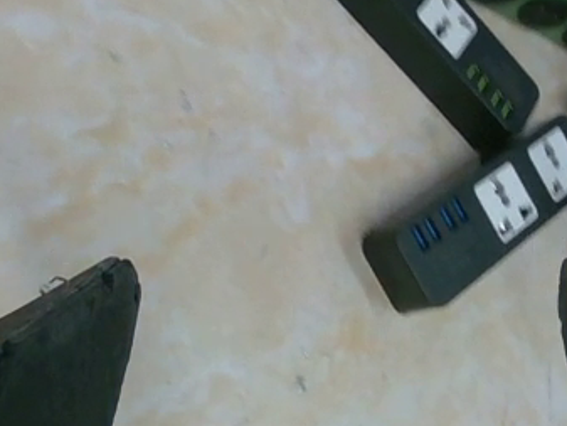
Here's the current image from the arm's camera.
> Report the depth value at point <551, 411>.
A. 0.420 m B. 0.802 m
A
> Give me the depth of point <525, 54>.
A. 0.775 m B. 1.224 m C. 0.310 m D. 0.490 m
D
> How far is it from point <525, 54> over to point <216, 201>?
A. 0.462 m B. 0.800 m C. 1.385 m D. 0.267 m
D
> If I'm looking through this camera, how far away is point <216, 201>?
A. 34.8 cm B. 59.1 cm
A
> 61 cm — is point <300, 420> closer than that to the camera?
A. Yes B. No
A
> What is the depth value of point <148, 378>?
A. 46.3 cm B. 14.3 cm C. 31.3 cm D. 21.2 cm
C
